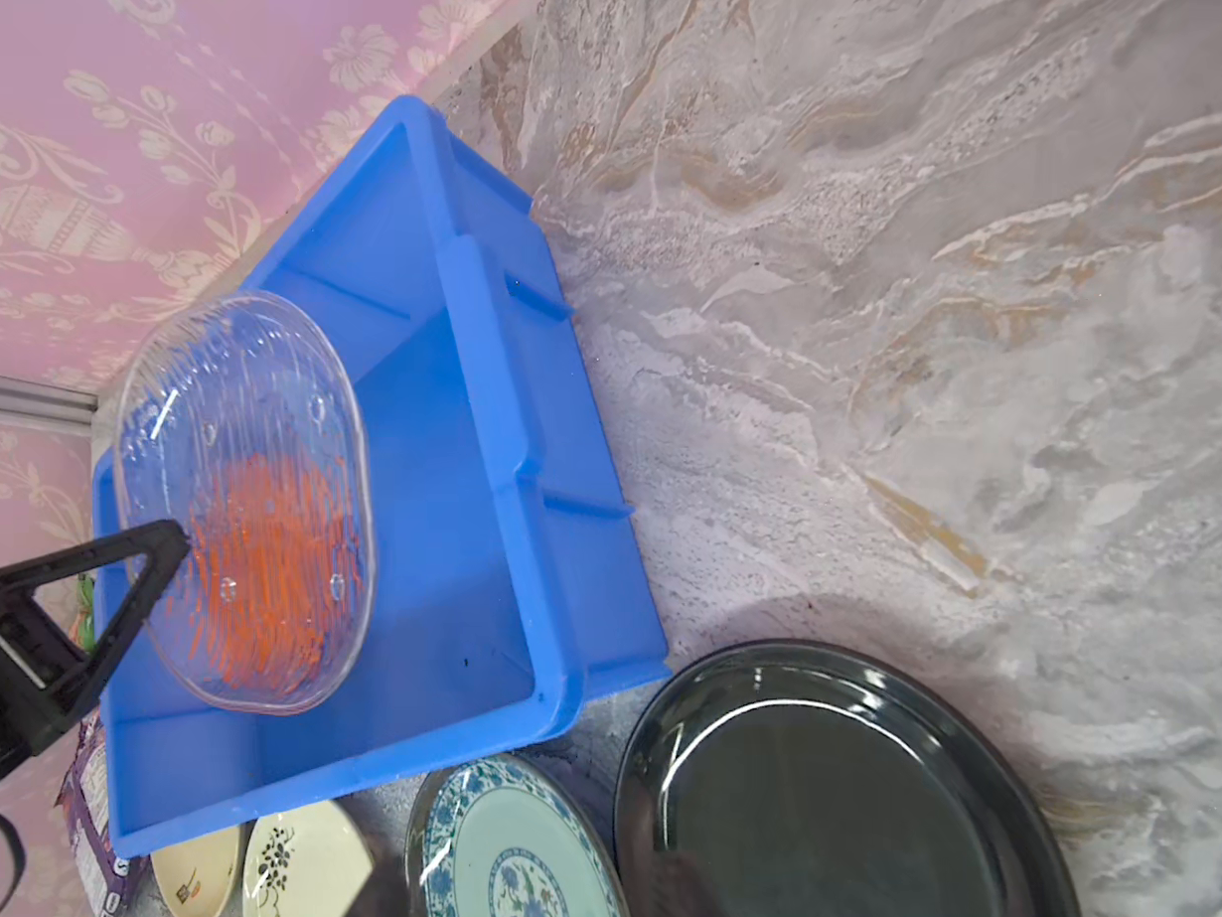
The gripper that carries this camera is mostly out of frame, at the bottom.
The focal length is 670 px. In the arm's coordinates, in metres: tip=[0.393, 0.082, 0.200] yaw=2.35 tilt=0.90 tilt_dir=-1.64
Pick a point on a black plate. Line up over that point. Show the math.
Black plate: at (862, 833)
Going straight down, the gripper lands at: (853, 733)
Gap right in the picture ~ -0.001 m
Gap up in the picture ~ -0.033 m
Picture right, in the arm's axes = (cos(yaw), sin(yaw)) = (cos(2.35), sin(2.35)) = (-0.703, 0.711)
Picture up, in the arm's axes = (-sin(yaw), cos(yaw)) = (-0.711, -0.703)
Move = gap right * picture right + gap up * picture up = -0.001 * (-0.703, 0.711) + (-0.033) * (-0.711, -0.703) = (0.024, 0.022) m
Target = tip + move = (0.393, 0.082) + (0.024, 0.022) = (0.417, 0.104) m
Length of the move = sqrt(0.024**2 + 0.022**2) = 0.033 m
Lined up already (within 0.02 m)? 0.033 >= 0.02, so no
